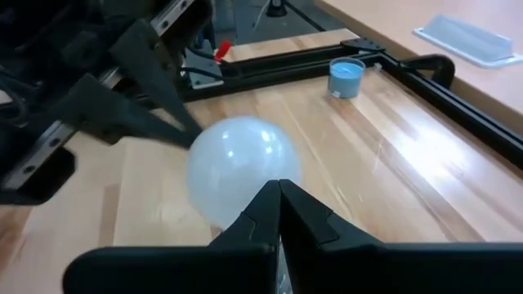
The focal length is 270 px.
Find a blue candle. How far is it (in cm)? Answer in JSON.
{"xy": [347, 68], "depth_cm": 39.6}
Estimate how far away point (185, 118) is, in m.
0.15
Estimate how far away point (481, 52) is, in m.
0.44
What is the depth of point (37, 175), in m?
0.17
